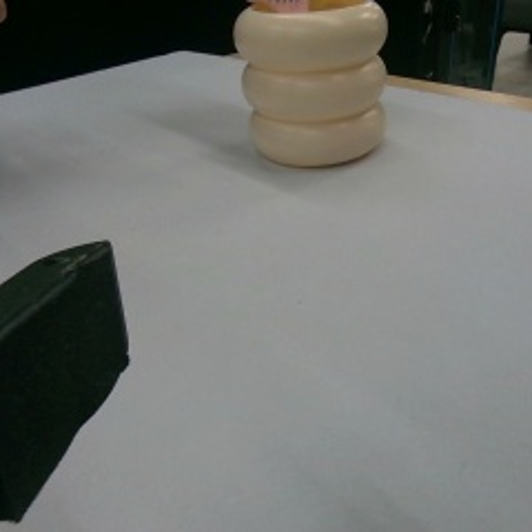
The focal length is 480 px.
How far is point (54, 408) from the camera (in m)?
0.070
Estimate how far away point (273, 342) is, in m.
0.203
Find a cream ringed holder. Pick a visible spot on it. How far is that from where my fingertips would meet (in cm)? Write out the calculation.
Where the fingertips would meet: pixel (365, 303), depth ≈ 11.2 cm
Cream ringed holder: pixel (315, 85), depth ≈ 30.4 cm
Forward = object depth − fingertip depth = 30.4 − 11.2 = 19.2 cm
Right of the fingertips ≈ -1.5 cm
Down from the fingertips ≈ -12.4 cm
Total distance = √(forward² + right² + down²) = √(19.2² + (-1.5)² + (-12.4)²) = 22.9 cm
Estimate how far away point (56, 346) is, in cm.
7.0
